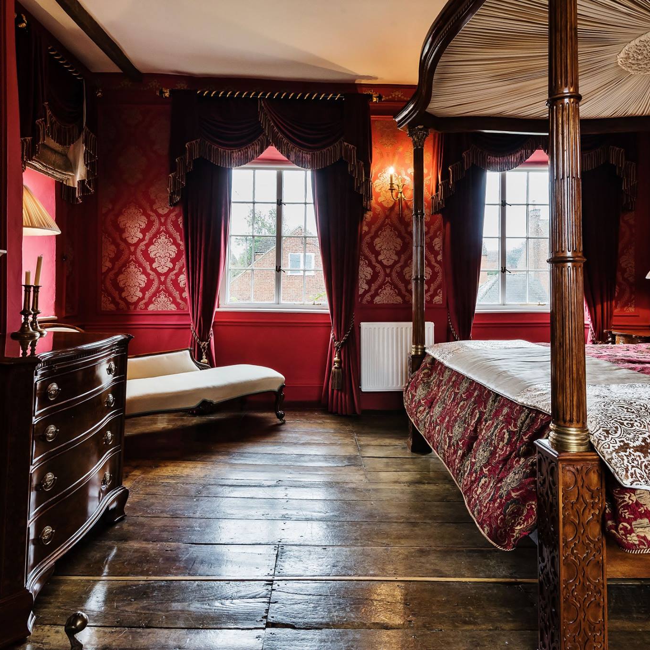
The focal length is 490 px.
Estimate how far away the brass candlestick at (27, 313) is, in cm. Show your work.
Endpoints: (24, 284), (26, 349)
Real size ≈ 21.5 cm
Apparent size = √((26 - 24)² + (349 - 284)²) = 65 px
Depth = focal length × real size / apparent size = 490 × 21.5 / 65 = 162.1 cm
